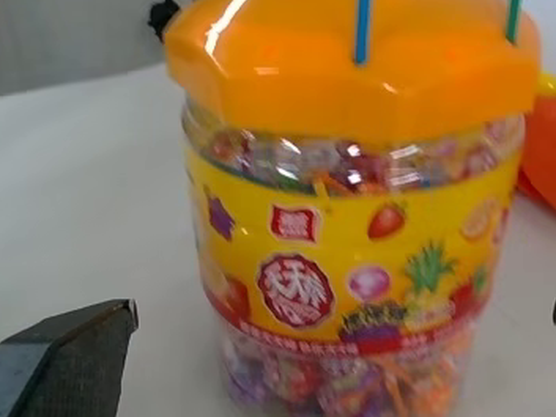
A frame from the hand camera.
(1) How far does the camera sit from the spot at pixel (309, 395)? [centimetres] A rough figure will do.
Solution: 27 cm
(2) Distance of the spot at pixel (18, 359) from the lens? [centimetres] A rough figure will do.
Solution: 7 cm
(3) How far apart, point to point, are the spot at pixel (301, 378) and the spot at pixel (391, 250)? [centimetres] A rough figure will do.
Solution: 8 cm
